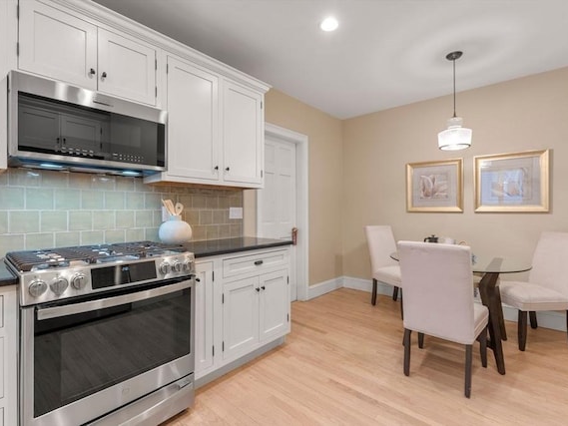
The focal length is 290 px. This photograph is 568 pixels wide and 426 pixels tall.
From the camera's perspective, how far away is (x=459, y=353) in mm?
2510

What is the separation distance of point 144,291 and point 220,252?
59 cm

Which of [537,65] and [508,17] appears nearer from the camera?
[508,17]

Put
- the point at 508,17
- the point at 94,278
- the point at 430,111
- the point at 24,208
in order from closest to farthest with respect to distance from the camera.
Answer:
the point at 94,278, the point at 24,208, the point at 508,17, the point at 430,111

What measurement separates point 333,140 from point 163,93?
9.70ft

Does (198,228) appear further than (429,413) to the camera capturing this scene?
Yes

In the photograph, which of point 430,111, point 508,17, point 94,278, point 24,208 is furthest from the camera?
point 430,111

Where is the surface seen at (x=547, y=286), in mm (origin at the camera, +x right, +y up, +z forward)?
(2483, -697, 2778)

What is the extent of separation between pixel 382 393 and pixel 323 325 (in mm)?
1169

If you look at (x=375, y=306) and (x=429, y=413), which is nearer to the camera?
(x=429, y=413)

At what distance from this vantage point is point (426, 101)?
381 centimetres

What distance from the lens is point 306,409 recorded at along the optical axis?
5.97 ft

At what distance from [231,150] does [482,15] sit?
212 centimetres

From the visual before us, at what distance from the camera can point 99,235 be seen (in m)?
2.01

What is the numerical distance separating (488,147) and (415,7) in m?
2.05

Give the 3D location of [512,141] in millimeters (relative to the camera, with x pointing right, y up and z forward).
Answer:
(2506, 788, 3232)

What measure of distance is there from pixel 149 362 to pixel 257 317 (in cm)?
89

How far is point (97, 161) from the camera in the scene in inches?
67.5

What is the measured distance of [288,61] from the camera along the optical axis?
2.81 metres

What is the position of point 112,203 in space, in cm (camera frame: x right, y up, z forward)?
(-122, 7, 208)

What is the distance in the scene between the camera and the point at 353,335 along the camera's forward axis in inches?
113

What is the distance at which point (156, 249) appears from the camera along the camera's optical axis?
5.85ft

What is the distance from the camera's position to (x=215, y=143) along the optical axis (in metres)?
2.34
